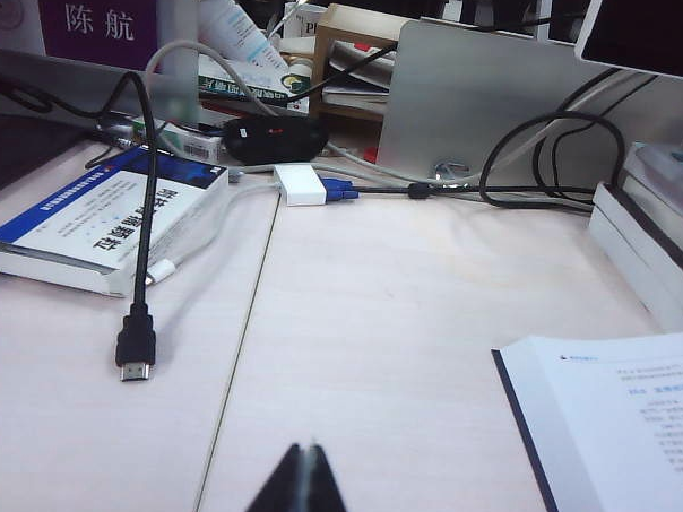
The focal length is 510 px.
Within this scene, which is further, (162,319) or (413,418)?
(162,319)

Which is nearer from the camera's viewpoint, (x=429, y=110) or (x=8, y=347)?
(x=8, y=347)

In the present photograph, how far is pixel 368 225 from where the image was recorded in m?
0.477

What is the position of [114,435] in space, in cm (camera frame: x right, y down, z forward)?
(-11.2, 8.9, 25.8)

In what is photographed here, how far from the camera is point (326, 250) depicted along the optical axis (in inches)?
16.93

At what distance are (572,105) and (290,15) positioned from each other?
0.516 metres

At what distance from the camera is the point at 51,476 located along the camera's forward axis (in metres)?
0.236

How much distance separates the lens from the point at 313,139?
55.1 cm

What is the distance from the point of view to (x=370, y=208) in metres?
0.508

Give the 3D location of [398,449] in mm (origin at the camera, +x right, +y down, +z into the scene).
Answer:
(31, 103, 274)

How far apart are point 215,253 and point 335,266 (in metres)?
0.094

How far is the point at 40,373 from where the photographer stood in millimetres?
283

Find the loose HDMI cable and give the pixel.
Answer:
(137, 350)

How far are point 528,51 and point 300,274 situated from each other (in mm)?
318

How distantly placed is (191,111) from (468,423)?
43.0 centimetres

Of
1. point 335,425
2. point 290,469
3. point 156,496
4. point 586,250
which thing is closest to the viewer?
point 290,469

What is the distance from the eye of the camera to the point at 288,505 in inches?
3.14

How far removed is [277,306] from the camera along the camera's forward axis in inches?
14.11
